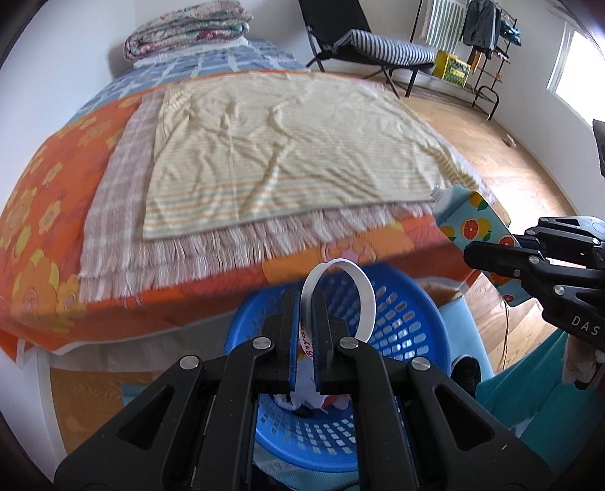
lens-to-fringed checked blanket located at <114, 212> distance: 204 millimeters.
distance camera to the white strip located at <363, 287>: 156 millimeters.
camera depth of the carton located at <473, 223>: 115 millimeters.
depth of the pale striped cloth located at <287, 159>: 272 millimeters.
point <348, 86> range from camera: 493 millimeters.
depth reading for point <348, 90>: 474 millimeters.
sensor-to-blue perforated basket located at <412, 321> distance: 270 millimeters.
